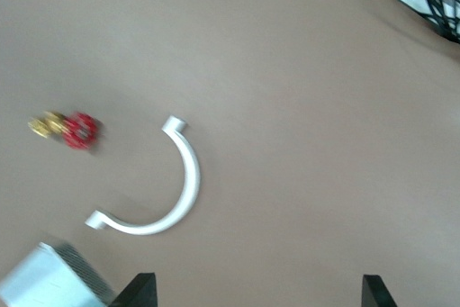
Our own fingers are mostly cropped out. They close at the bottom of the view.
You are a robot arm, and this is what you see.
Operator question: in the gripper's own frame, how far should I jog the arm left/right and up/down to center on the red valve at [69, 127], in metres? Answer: It's 0.275 m left and 0.081 m up.
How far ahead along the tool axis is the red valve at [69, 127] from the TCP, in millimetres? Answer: Approximately 310 mm.
